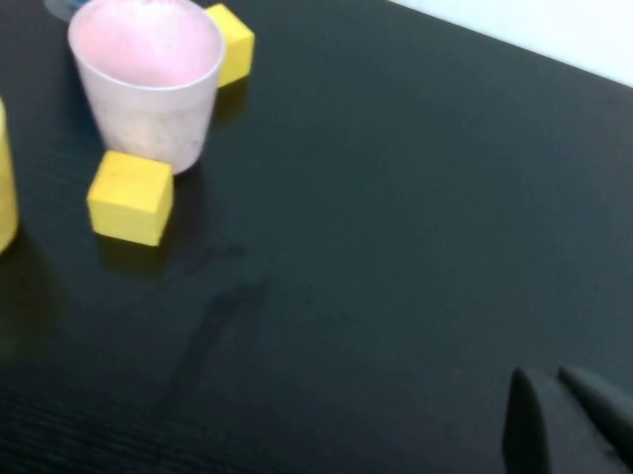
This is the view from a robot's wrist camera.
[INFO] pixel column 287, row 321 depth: 36.4 cm
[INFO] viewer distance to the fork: Not in the image
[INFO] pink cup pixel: column 149, row 79
